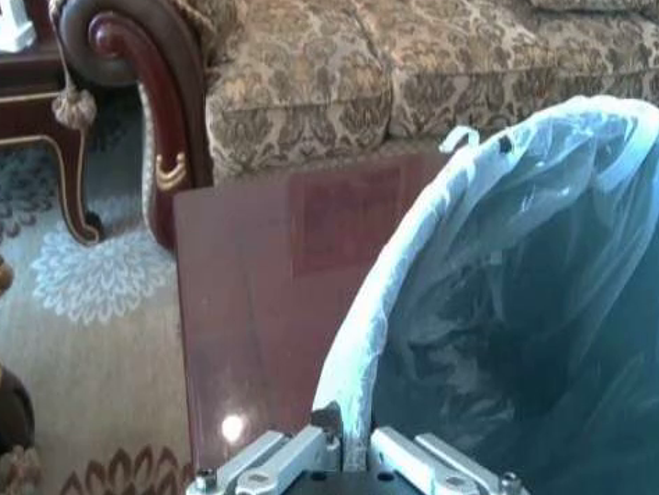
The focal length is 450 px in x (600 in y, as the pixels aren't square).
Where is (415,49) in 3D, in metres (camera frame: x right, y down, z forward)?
(0.249, -0.433, 1.339)

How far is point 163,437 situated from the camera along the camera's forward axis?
1091 millimetres

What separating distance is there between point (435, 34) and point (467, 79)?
0.153 m

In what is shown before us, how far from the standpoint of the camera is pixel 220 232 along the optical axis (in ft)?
2.580

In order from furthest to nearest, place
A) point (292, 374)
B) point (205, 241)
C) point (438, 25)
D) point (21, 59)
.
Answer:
point (438, 25), point (21, 59), point (205, 241), point (292, 374)

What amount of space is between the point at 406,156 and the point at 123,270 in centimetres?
91.4

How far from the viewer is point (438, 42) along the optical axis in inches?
53.81

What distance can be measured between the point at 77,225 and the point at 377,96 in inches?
37.03

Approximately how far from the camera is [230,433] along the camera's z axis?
582mm

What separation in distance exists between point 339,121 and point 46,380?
0.945m

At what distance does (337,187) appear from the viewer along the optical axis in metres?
0.881

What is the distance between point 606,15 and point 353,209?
128.6 cm

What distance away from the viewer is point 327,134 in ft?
4.224

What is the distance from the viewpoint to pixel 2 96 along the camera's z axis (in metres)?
1.131

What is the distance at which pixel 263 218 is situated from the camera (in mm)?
814

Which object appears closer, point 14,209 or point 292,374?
point 292,374

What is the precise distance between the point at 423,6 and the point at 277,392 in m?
1.235

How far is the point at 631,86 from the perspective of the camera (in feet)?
4.957

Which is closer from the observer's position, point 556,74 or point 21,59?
point 21,59

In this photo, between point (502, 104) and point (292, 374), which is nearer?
point (292, 374)

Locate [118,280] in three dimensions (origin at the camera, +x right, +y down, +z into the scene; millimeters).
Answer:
(-634, 74, 1340)

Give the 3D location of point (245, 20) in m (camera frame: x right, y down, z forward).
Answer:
(-0.254, -0.515, 1.376)

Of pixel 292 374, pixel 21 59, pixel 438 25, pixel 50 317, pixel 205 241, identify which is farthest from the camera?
pixel 438 25
